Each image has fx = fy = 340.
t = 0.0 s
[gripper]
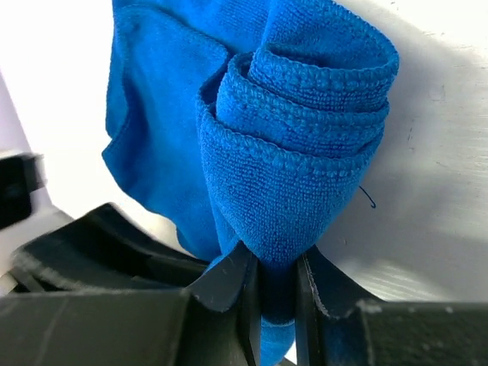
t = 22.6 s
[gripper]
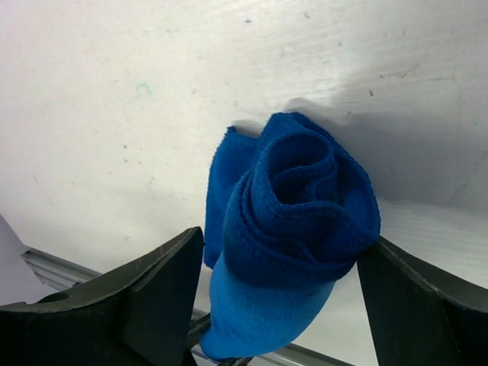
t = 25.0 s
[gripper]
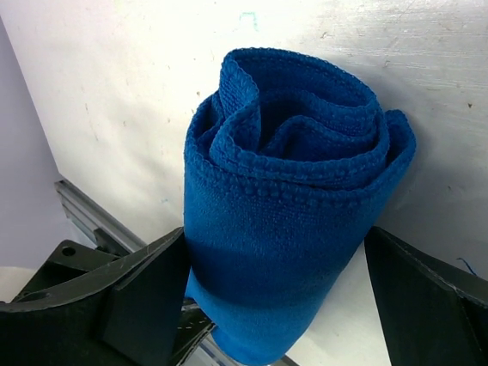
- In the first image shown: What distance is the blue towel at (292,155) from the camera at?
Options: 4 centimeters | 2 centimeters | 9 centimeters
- 9 centimeters
